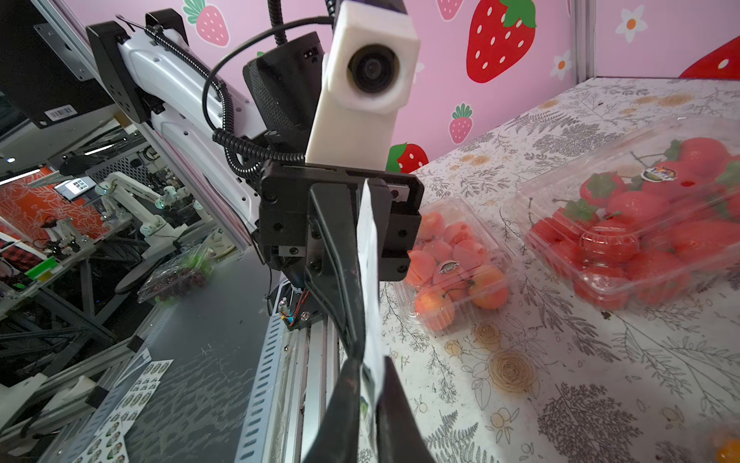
Question: Which one are the fingertips closer to: the round sticker seen at (659,174) or the large peach box seen at (452,268)?
Answer: The large peach box.

